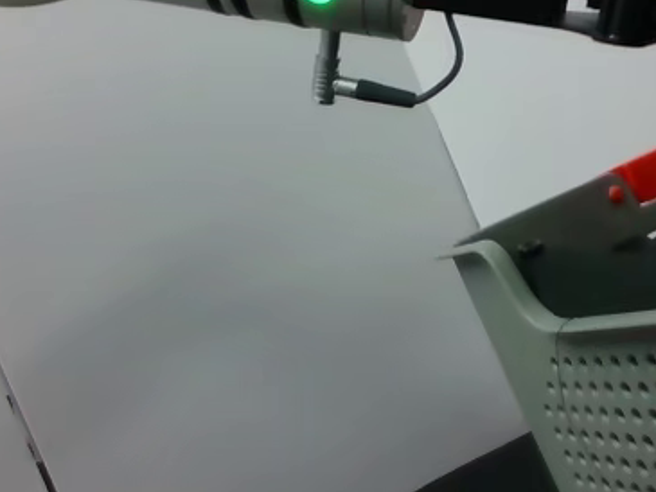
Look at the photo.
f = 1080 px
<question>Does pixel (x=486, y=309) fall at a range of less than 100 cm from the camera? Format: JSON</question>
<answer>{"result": true}</answer>
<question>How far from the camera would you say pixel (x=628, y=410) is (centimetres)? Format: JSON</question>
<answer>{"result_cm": 39.0}</answer>
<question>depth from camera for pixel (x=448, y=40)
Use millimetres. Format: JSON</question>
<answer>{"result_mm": 864}</answer>
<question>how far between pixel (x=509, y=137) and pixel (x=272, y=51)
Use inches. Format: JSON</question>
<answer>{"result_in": 7.8}</answer>
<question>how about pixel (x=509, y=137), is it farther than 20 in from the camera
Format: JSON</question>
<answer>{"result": true}</answer>
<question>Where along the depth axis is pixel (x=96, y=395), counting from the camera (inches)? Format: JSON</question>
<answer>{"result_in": 30.3}</answer>
